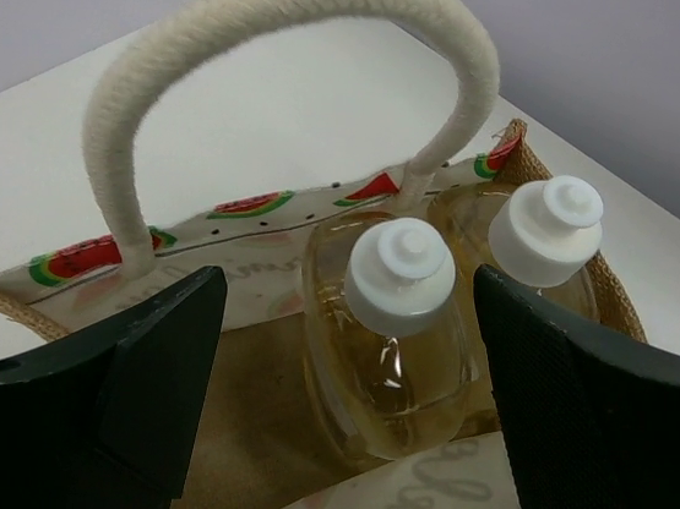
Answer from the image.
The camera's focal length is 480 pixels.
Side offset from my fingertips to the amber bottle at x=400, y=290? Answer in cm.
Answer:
Right: 1.5cm
